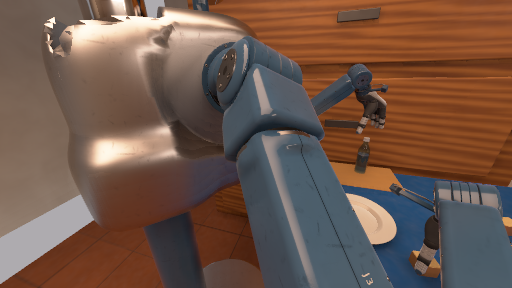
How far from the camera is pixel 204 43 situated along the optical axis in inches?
13.35

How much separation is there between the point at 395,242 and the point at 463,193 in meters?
0.45

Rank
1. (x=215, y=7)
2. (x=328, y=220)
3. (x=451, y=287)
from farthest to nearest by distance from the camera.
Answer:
(x=215, y=7), (x=451, y=287), (x=328, y=220)

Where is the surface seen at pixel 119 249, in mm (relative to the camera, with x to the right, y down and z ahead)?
(-1146, 886, 1544)

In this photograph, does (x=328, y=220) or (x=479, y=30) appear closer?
(x=328, y=220)

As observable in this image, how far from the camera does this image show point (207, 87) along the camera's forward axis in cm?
36.6

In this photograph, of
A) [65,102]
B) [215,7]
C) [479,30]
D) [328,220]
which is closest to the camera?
[328,220]

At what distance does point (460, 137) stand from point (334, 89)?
86.2 cm

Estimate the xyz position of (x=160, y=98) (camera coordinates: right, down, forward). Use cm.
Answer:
(-17.0, -8.1, 32.7)

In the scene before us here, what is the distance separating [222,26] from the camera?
346 millimetres

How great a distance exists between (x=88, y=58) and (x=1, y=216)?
8.684 feet

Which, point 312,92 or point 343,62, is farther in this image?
point 312,92

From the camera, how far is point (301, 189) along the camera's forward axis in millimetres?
169

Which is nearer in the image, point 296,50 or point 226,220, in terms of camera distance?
point 296,50

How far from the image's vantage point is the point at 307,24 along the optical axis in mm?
1052

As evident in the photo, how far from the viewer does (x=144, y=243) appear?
5.218ft

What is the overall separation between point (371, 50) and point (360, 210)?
84.7 cm

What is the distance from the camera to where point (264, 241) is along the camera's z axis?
0.589ft

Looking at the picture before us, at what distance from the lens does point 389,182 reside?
0.99 meters

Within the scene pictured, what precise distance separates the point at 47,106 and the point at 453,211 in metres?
3.01

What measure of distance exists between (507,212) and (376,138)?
23.19 inches

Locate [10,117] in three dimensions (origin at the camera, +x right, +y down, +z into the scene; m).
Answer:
(-2.249, -0.243, 1.684)

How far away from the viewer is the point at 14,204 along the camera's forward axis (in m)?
1.75
